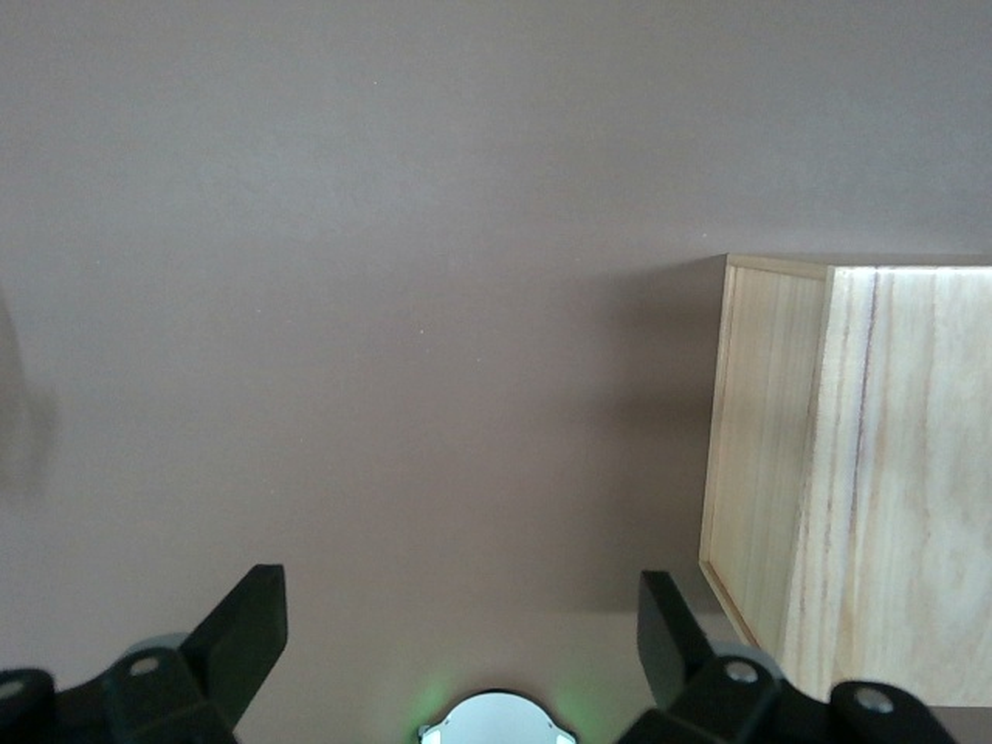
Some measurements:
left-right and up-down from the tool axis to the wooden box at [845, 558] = right 26.5cm, down 9.6cm
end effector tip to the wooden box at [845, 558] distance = 39.1cm
